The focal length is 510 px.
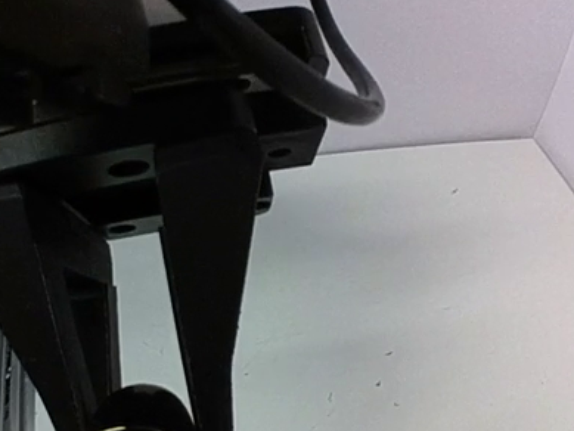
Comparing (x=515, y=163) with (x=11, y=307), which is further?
(x=515, y=163)

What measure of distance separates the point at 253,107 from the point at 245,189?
0.088ft

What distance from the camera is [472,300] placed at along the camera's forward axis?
52.3cm

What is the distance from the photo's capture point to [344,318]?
1.631 ft

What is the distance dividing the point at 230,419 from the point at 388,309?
43.0cm

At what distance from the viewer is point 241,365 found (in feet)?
1.488

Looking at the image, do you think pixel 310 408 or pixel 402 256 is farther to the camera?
pixel 402 256

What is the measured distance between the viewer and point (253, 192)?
0.096 m

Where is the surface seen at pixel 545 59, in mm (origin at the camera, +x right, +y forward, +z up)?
(365, 634, 222)

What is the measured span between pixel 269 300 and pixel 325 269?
0.072 meters

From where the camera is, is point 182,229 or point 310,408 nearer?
point 182,229

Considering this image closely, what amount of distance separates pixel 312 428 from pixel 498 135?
0.527 metres

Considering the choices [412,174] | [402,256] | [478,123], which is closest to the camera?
[402,256]

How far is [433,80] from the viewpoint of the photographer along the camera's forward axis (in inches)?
24.45

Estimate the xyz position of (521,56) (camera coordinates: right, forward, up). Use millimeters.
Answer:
(322, 624, 218)

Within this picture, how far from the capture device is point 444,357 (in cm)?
47.3

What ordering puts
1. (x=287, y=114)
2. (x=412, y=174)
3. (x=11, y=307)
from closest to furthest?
1. (x=11, y=307)
2. (x=287, y=114)
3. (x=412, y=174)

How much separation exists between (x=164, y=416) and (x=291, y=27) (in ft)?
0.277

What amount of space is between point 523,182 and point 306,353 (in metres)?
0.409

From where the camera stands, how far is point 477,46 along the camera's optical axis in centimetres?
59.6

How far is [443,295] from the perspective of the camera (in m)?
0.524

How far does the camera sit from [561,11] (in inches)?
22.86

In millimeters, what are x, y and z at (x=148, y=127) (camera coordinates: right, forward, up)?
(-26, 95, 17)
